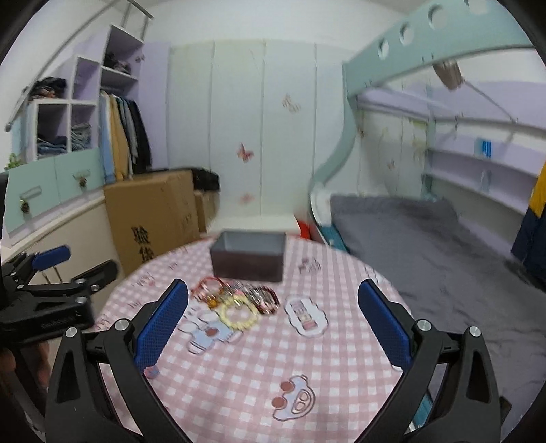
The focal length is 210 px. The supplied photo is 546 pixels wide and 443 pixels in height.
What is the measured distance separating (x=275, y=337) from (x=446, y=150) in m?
1.877

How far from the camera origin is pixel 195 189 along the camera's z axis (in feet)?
4.276

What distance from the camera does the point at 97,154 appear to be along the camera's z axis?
0.867m

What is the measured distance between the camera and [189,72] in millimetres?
1239

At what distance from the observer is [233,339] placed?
269 millimetres

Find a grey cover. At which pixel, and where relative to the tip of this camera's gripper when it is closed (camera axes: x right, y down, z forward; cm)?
[426, 245], offset (79.6, 8.5, 74.5)

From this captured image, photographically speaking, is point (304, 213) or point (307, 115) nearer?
point (307, 115)

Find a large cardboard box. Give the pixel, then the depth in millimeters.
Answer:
(153,218), 914 millimeters

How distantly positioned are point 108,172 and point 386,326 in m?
1.370

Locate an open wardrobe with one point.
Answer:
(68, 136)

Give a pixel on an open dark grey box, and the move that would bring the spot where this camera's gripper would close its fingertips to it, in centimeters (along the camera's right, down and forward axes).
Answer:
[248, 256], offset (-4.3, 2.5, 25.3)

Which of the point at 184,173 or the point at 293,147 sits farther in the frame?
the point at 293,147

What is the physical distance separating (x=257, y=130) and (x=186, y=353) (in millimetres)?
1491

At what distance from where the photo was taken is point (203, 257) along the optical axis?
486 millimetres

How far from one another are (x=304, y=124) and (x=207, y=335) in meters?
1.515

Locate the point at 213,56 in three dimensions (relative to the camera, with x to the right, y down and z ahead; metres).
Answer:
(-0.450, -1.281, 1.205)

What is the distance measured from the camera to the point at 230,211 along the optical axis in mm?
1671

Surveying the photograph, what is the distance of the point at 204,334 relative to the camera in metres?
0.274

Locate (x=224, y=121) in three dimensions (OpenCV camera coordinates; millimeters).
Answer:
(-353, -747, 1417)

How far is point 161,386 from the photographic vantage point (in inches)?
6.96

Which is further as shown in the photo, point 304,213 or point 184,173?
point 304,213

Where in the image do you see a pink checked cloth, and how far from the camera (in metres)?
[259, 367], 0.225 metres
